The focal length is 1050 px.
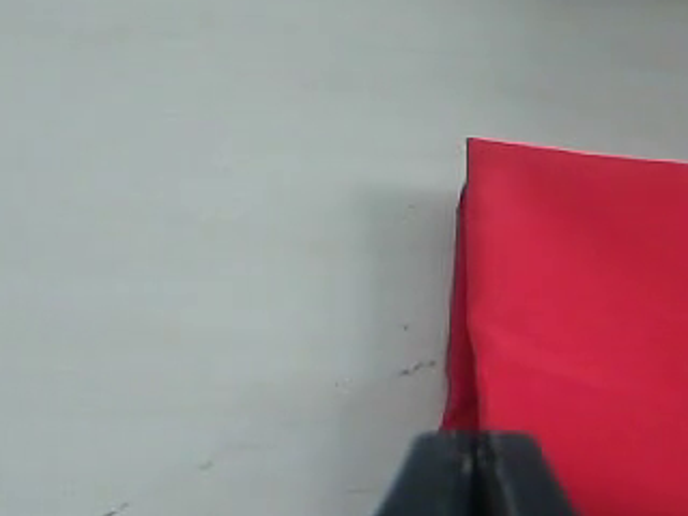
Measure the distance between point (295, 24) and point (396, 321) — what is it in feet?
0.85

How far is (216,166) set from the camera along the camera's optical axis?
19.15 inches

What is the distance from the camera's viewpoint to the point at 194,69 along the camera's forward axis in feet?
1.83

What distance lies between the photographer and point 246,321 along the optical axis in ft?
1.32

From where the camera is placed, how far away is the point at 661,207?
0.41 m

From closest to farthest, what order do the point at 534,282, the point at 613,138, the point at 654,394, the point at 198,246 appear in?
the point at 654,394
the point at 534,282
the point at 198,246
the point at 613,138

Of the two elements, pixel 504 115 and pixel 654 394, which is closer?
pixel 654 394

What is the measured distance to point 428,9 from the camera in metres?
0.62

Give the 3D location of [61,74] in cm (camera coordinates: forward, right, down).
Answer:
(55.5, -14.1, -9.3)

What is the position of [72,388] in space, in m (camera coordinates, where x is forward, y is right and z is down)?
(0.379, -0.092, 0.044)

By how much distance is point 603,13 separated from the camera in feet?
2.01

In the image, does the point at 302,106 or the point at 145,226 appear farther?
the point at 302,106

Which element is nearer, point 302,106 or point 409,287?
point 409,287

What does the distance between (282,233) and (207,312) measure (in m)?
0.06

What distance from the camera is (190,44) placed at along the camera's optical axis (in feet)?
1.91

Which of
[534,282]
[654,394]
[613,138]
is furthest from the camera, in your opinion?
[613,138]

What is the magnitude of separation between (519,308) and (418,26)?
272mm

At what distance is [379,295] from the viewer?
0.41 meters

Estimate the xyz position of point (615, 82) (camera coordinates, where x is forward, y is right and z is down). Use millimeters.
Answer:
(548, 144, -93)

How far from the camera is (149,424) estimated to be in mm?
364

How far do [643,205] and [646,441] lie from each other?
0.11 metres

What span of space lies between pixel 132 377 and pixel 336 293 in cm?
8.2

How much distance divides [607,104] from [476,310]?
0.685ft
